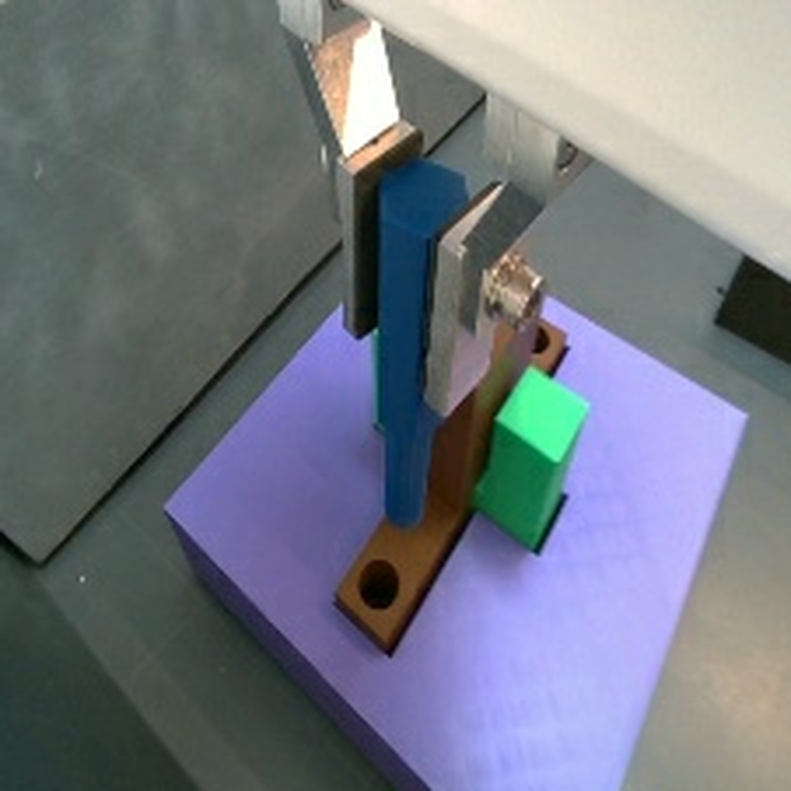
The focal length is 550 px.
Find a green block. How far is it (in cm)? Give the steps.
Position in the image: (537, 432)
Edges: (491, 446), (565, 468)
Size in pixels = sqrt((565 - 491)**2 + (468 - 446)**2) = 77 px
Actual size ~ 3.3 cm
Depth = focal length * actual size / size in pixels = 550 * 3.3 / 77 = 23.6 cm
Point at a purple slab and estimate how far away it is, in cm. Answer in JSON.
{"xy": [512, 712], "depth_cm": 23.5}
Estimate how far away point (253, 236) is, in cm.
41.2
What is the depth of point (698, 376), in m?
0.392
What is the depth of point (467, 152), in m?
0.529
